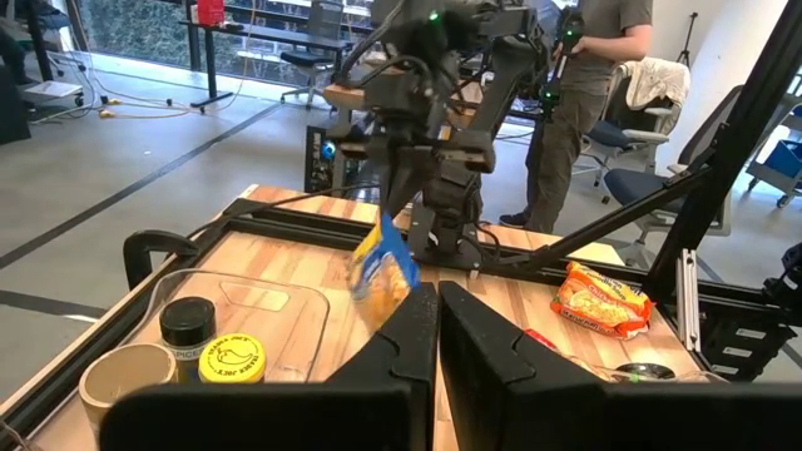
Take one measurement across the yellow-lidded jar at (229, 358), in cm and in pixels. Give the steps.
Real size ≈ 4.8 cm
Edge pixels: (201, 358), (266, 358)
Apparent size = 266 - 201 = 65 px
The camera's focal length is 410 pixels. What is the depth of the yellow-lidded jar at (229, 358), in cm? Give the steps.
Distance = focal length × real size / apparent size = 410 × 4.8 / 65 = 30.3 cm
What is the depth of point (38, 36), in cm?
346.7
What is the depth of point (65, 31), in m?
4.071
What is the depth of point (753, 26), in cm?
359.7
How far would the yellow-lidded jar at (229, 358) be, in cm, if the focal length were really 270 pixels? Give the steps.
Distance = focal length × real size / apparent size = 270 × 4.8 / 65 = 19.9 cm
